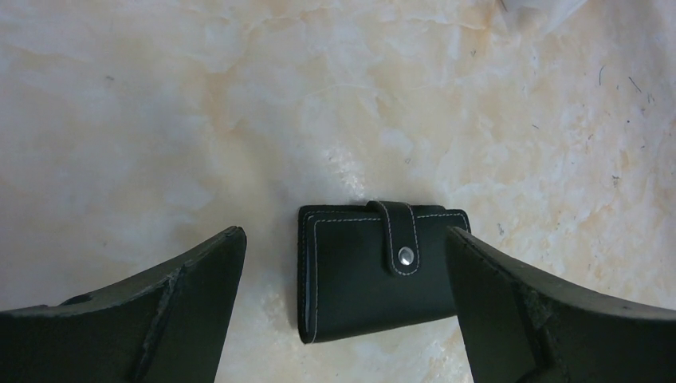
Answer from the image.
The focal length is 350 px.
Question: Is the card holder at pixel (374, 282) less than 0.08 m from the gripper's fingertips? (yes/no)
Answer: yes

